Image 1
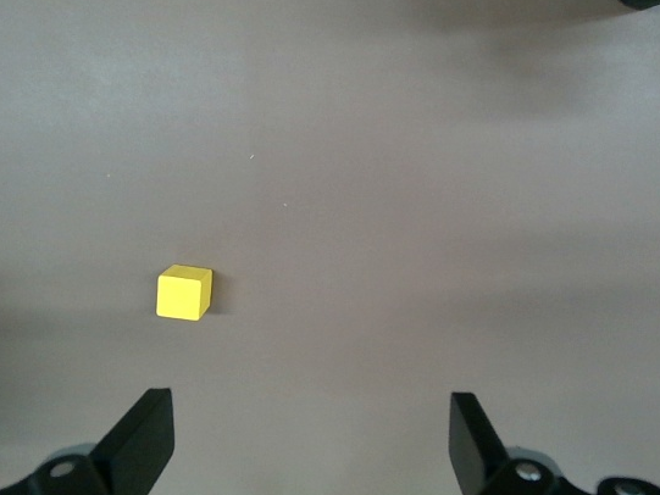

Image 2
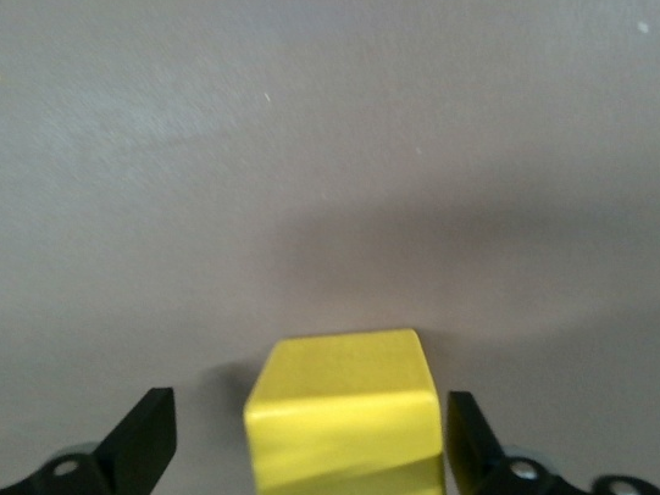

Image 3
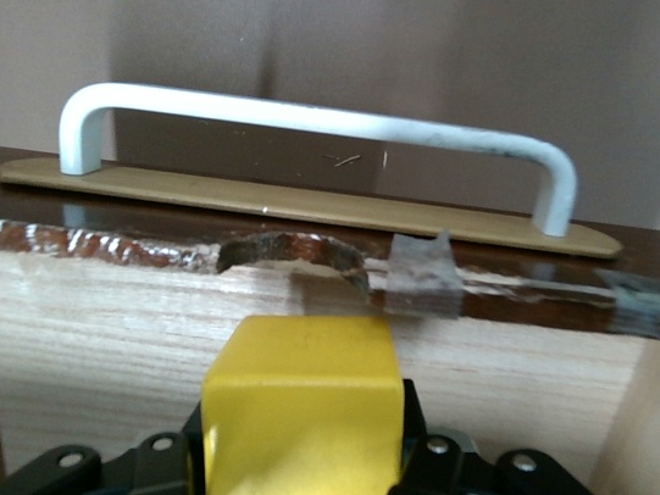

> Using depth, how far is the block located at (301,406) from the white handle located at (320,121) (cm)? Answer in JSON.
{"answer_cm": 8.2}
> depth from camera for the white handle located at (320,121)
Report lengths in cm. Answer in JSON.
{"answer_cm": 14.4}
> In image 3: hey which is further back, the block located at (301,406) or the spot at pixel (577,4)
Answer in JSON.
{"answer": "spot at pixel (577,4)"}
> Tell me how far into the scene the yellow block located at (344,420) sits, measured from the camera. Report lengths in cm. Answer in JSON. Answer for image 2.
{"answer_cm": 11.6}
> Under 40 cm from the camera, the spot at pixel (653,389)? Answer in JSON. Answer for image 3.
{"answer": true}
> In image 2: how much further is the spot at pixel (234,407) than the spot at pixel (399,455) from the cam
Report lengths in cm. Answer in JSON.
{"answer_cm": 5.4}
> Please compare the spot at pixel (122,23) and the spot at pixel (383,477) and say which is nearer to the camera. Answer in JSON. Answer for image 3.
{"answer": "spot at pixel (383,477)"}
